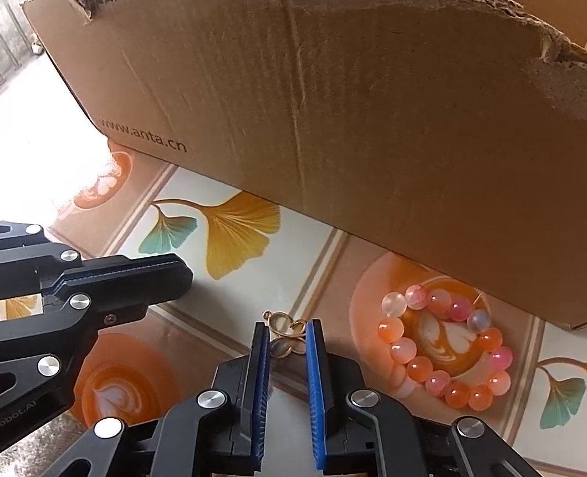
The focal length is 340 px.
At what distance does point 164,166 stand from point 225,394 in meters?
0.134

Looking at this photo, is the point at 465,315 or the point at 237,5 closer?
the point at 237,5

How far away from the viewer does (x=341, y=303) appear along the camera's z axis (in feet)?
0.420

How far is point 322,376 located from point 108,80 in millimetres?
146

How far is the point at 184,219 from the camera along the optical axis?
155 millimetres

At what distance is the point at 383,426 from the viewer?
66mm

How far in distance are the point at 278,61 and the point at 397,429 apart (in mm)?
93

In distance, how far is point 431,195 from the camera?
0.096 metres

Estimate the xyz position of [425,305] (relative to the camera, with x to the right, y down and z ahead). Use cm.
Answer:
(5.0, 2.5, 12.2)

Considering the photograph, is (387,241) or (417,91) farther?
(387,241)

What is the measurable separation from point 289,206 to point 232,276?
0.039 metres

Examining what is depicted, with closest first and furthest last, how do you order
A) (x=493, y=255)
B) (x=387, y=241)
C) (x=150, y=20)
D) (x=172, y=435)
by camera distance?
(x=172, y=435) < (x=150, y=20) < (x=493, y=255) < (x=387, y=241)

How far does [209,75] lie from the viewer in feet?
0.318

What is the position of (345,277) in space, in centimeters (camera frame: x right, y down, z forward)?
(2.0, 1.5, 13.4)

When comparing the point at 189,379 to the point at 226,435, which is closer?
the point at 226,435

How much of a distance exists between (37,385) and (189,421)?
0.045 m

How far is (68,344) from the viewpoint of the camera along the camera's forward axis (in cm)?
8.5

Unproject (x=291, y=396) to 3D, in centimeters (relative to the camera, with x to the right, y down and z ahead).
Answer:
(-0.1, 5.7, 11.4)

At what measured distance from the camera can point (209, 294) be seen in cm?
13.6

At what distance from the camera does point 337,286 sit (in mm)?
132

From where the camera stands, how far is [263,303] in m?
0.132

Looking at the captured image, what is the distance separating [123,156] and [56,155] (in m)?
0.065

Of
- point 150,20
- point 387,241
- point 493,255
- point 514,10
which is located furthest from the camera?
point 387,241
